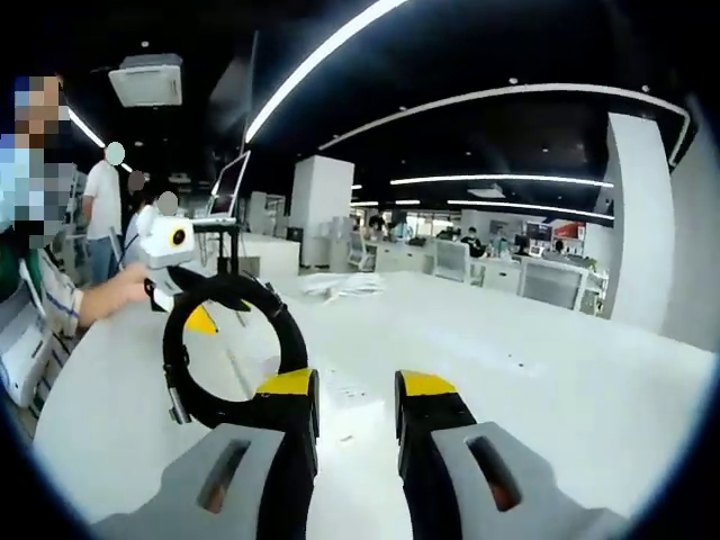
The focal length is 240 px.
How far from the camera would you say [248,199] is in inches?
202.13

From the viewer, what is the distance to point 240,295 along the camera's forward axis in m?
0.130

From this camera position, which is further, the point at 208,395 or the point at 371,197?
the point at 371,197

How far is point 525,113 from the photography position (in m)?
1.922

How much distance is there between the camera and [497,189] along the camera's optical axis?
4501mm

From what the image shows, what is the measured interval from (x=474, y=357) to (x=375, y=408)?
0.640ft

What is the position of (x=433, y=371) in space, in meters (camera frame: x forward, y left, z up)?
(0.280, -0.098, -0.139)

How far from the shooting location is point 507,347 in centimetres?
34.4

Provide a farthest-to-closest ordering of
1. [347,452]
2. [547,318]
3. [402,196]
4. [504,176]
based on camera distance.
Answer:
[402,196], [504,176], [547,318], [347,452]

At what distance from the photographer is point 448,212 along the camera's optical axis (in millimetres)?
5100

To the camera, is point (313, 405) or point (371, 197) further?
point (371, 197)

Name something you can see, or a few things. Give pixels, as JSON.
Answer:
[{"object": "striped sleeve", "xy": [68, 298]}, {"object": "black looped cable", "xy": [219, 349]}]

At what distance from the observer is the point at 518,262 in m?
2.638

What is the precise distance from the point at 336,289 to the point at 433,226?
197.41 inches

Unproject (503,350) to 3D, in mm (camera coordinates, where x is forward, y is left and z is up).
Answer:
(334, -247, -144)

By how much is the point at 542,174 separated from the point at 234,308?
511.4cm

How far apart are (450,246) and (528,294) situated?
116.9 cm

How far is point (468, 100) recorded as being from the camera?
2178 mm
